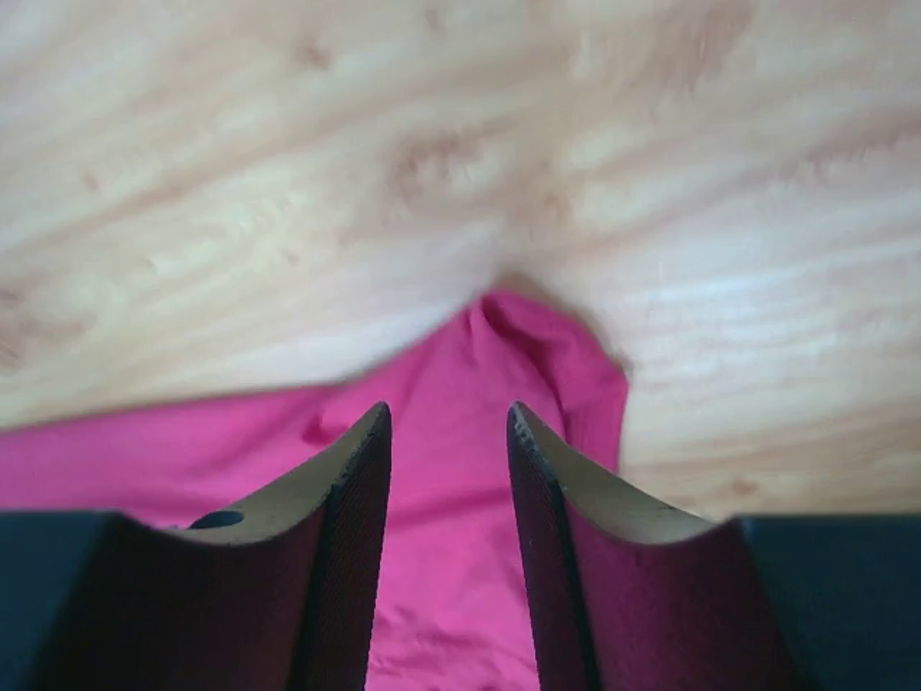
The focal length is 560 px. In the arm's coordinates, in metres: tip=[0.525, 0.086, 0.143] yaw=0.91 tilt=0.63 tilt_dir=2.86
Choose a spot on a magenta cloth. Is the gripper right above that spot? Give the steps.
Magenta cloth: at (452, 625)
Spot straight below the gripper: (514, 325)
Gap right in the picture ≈ -0.034 m
Gap up in the picture ≈ -0.185 m
Picture right, in the arm's axes = (cos(yaw), sin(yaw)) = (cos(0.91), sin(0.91)) = (0.614, 0.790)
Picture up, in the arm's axes = (-sin(yaw), cos(yaw)) = (-0.790, 0.614)
Move = gap right × picture right + gap up × picture up = -0.034 × (0.614, 0.790) + (-0.185) × (-0.790, 0.614) = (0.125, -0.140) m
Goal = tip + move = (0.525, 0.086) + (0.125, -0.140) = (0.650, -0.054) m
Distance to move = √(0.125² + (-0.140)²) = 0.188 m
Lined up (within 0.02 m)? 0.188 ≥ 0.02, so no
